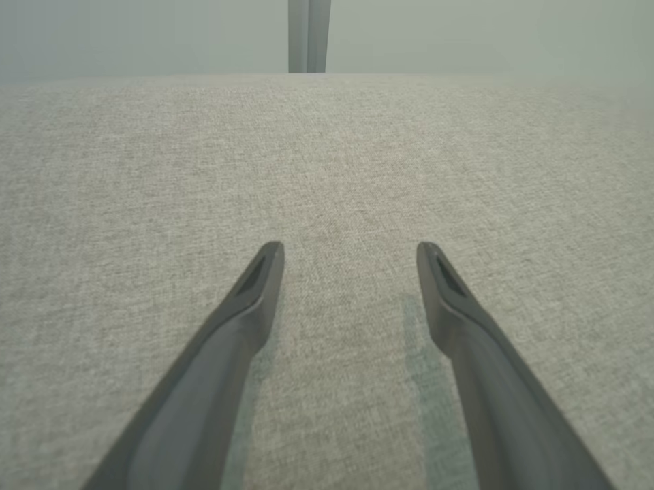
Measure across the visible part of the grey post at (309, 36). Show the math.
Real span ≈ 6.3 cm
Edge pixels: (289, 36), (328, 36)
Span in pixels = 328 - 289 = 39 px
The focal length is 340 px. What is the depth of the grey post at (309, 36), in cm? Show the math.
Distance from the camera = focal length * real span / span in pixels = 340 * 6.3 / 39 = 54.9 cm
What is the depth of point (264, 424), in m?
0.083
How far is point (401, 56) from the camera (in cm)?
58.0
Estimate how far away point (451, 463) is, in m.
0.082
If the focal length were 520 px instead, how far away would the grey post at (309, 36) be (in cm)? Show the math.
Distance from the camera = focal length * real span / span in pixels = 520 * 6.3 / 39 = 84.0 cm
